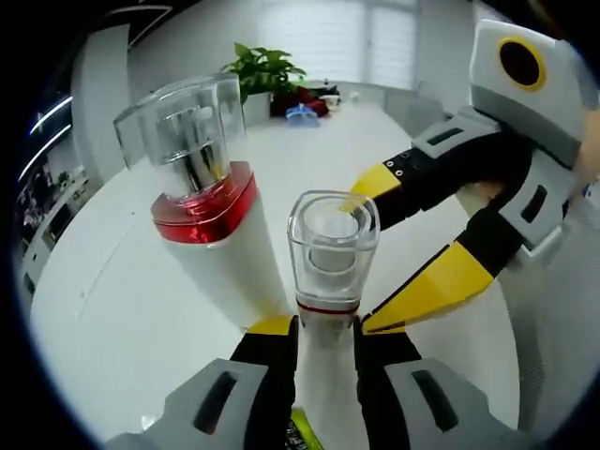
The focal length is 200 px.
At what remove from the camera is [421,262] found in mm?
198

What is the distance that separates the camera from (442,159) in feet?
0.257

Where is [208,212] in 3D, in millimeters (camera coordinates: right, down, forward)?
(-35, -6, 54)

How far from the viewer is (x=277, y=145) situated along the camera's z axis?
449 millimetres

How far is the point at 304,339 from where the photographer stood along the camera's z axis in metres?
0.141

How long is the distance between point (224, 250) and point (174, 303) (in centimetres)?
16.3

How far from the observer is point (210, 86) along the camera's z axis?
43 mm

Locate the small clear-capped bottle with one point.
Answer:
[330, 272]

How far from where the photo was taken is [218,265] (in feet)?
0.205

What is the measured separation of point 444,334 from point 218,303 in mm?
181

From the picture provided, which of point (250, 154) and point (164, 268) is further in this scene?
point (250, 154)

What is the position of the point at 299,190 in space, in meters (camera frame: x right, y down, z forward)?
(-0.031, -0.061, 0.296)

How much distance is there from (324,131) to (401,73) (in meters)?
1.769

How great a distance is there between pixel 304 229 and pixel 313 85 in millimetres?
1536

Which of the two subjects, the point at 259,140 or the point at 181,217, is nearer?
the point at 181,217

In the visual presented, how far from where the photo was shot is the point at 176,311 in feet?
0.478

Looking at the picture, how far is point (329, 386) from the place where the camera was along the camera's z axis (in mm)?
113

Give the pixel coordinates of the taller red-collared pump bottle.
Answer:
[202, 202]

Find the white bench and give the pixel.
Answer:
(112, 309)

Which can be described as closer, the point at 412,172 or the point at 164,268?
the point at 412,172
